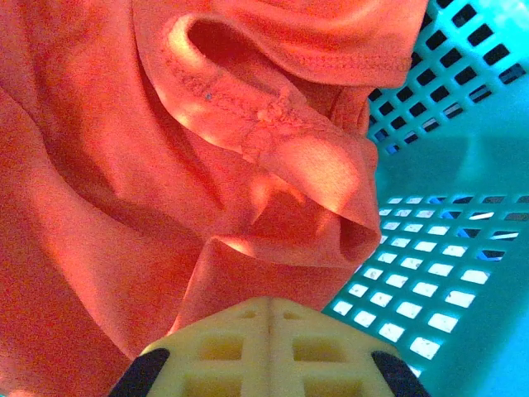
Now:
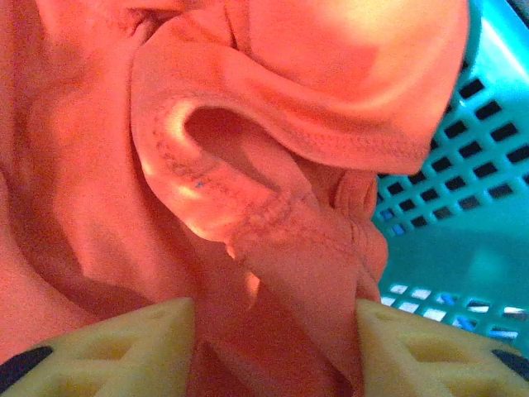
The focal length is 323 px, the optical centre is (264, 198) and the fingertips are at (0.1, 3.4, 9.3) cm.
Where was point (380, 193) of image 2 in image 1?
[373, 115]
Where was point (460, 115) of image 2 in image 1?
[439, 25]
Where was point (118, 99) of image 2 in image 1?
[124, 42]
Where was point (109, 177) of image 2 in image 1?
[127, 110]
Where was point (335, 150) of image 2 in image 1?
[323, 69]
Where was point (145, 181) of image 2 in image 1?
[161, 107]
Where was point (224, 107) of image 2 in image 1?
[221, 22]
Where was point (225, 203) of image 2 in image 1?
[233, 110]
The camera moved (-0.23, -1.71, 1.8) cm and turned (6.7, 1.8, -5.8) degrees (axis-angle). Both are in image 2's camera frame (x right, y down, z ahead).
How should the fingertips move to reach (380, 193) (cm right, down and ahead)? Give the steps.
In image 1: (373, 115)
Lens distortion: small
Without the rotation = (373, 115) rotated by (-6.7, -1.8, 5.8) degrees = (365, 165)
Shift in y = 165 − 193 = -28 px
Pixels from centre = 165 − 198 = -33 px
Depth = (focal length × move down − pixels from centre × move ahead) ÷ shift = (323 × (-1.71) − (-33) × 1.8) ÷ (-28) = (-552.33 − (-59.4)) ÷ (-28) = -492.93 ÷ (-28) = 17.6 cm
Right of the camera = (x − centre x) × depth ÷ focal length = (380 − 264) × 17.6 ÷ 323 = 6.3 cm
Down from the camera = (y − centre y) × depth ÷ focal length = (193 − 198) × 17.6 ÷ 323 = -0.3 cm
From the fingertips = (right, down, depth) − fingertips = (6.3, -0.3, 17.6) − (0.1, 3.4, 9.3) = (6.2, -3.7, 8.3) cm
Would closing now pinch that exact spot? no
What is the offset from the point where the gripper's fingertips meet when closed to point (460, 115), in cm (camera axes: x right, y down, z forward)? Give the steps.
In image 1: (439, 25)
Lens distortion: small
Without the rotation = (439, 25) rotated by (-6.7, -1.8, 5.8) degrees = (431, 90)
Shift in x = 431 − 460 = -29 px
Pixels from centre = 431 − 264 = 167 px
Depth = (focal length × move right − pixels from centre × move ahead) ÷ shift = (323 × (-0.23) − 167 × 1.8) ÷ (-29) = (-74.29 − 300.6) ÷ (-29) = -374.89 ÷ (-29) = 12.9 cm
Right of the camera = (x − centre x) × depth ÷ focal length = (460 − 264) × 12.9 ÷ 323 = 7.8 cm
Down from the camera = (y − centre y) × depth ÷ focal length = (115 − 198) × 12.9 ÷ 323 = -3.3 cm
From the fingertips = (right, down, depth) − fingertips = (7.8, -3.3, 12.9) − (0.1, 3.4, 9.3) = (7.7, -6.7, 3.6) cm
Would closing now pinch that exact spot? no
